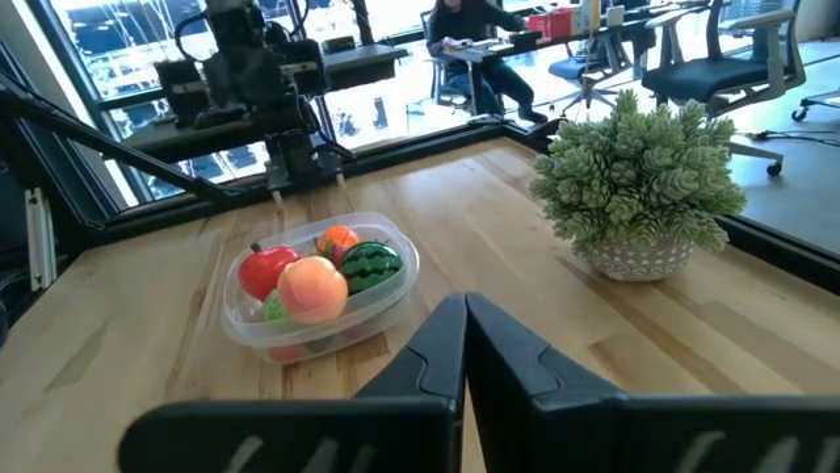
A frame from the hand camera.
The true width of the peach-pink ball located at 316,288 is 5 centimeters.
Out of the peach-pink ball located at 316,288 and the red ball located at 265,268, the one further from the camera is the red ball.
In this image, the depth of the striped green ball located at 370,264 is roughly 36 centimeters.
